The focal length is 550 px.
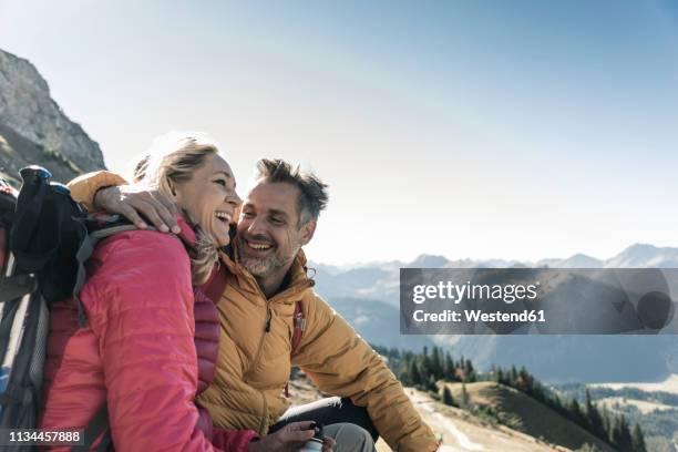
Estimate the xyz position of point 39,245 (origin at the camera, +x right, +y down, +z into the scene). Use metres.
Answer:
(-1.36, 0.09, 2.48)

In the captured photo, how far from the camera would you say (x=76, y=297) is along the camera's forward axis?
260cm

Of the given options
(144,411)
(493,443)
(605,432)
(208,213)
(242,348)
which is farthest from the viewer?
(605,432)

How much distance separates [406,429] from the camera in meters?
5.73

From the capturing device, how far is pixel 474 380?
7088 cm

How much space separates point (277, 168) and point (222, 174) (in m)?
2.65

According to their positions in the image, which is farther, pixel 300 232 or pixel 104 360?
pixel 300 232

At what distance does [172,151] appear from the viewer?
3654 mm

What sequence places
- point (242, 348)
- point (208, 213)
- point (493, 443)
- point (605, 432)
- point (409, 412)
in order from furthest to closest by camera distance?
point (605, 432)
point (493, 443)
point (409, 412)
point (242, 348)
point (208, 213)

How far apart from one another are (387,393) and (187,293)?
3.55m

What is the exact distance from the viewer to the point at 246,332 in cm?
484

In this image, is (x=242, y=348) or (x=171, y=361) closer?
(x=171, y=361)

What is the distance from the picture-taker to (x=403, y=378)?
211ft

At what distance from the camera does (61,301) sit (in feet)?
9.15

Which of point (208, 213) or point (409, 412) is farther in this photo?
point (409, 412)

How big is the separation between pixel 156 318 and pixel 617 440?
287 feet

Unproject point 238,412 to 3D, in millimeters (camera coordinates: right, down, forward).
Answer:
(-856, 1594, 4660)

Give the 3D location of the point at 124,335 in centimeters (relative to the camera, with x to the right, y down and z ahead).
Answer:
(-102, 52, 260)

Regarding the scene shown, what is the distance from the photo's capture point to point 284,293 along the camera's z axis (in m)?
5.20

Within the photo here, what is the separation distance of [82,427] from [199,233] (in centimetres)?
126

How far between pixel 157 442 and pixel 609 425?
299ft

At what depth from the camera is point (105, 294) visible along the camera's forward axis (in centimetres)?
264

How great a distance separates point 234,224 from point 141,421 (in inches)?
137
